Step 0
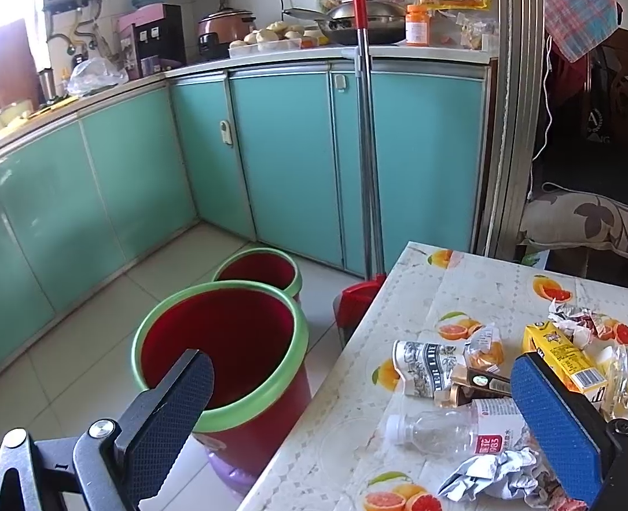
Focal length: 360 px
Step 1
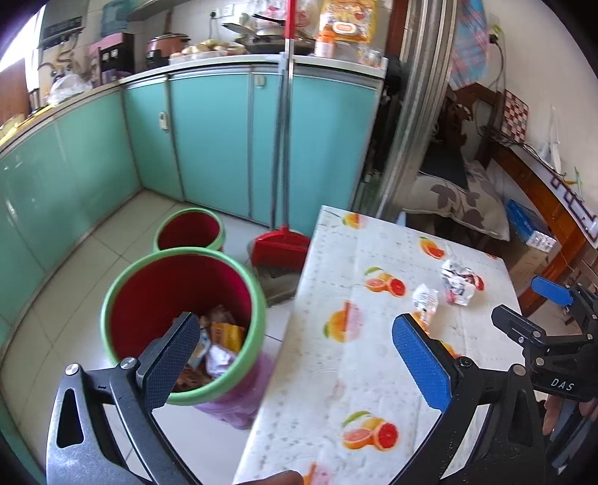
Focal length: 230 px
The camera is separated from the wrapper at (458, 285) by 32.4 centimeters.
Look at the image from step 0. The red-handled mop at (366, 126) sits 73.4 centimeters from the camera.
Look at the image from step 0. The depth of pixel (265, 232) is 141.4 centimeters.
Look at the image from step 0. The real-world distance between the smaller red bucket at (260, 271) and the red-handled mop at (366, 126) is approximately 52.0 centimeters.
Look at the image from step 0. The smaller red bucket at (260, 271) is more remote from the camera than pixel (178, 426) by 94.5 centimeters.
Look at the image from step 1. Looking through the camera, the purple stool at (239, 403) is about 40.0 centimeters away.
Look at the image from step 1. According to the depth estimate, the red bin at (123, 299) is 28.0 centimeters from the camera.
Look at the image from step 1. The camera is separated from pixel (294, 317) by 31.8 centimeters.
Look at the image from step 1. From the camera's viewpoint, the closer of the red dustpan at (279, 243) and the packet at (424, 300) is the packet.
